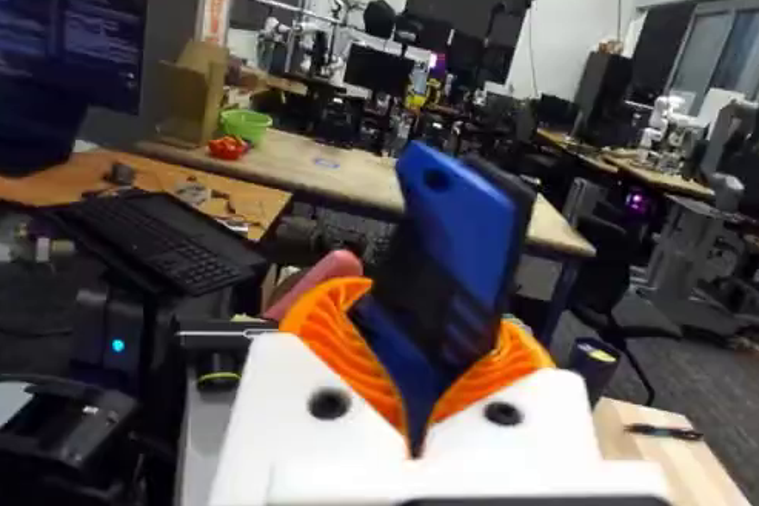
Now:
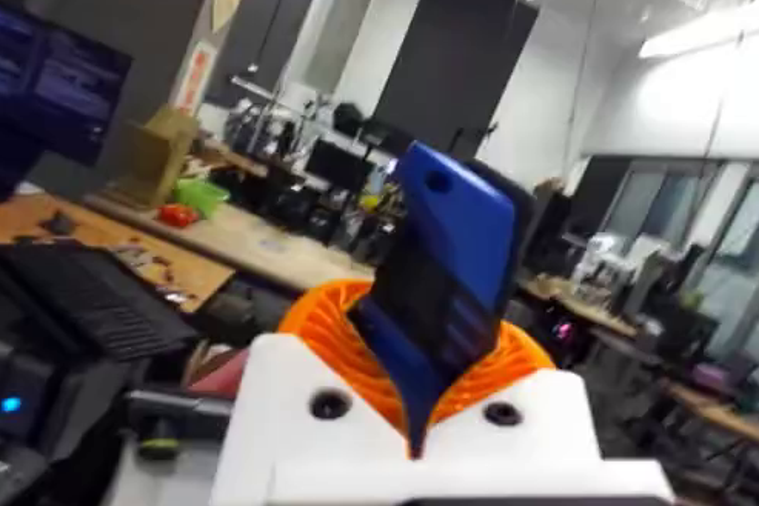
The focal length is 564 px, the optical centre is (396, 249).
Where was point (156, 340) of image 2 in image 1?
[228, 271]
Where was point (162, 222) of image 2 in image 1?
[214, 157]
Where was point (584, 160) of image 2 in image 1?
[641, 14]
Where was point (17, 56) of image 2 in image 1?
[38, 14]
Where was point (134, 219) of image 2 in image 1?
[187, 158]
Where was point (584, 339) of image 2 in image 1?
[659, 205]
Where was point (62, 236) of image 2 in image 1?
[124, 186]
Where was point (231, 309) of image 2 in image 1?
[297, 231]
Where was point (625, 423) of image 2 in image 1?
[711, 284]
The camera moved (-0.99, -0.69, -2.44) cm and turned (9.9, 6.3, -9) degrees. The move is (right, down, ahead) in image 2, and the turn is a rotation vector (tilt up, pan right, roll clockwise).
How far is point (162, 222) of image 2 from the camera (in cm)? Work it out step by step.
In image 1: (214, 157)
Lens distortion: small
Without the rotation = (214, 157) rotated by (-9.9, -6.3, 9) degrees = (156, 220)
Parallax in x = 156 - 162 = -6 px, too small to triangulate
Depth by eye: about 219.4 cm
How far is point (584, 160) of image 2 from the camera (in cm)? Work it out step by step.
In image 1: (641, 14)
Lens distortion: small
Without the rotation = (641, 14) rotated by (-9.9, -6.3, 9) degrees = (584, 161)
Parallax in y = 161 - 160 = 1 px, too small to triangulate
Depth by eye: about 644.9 cm
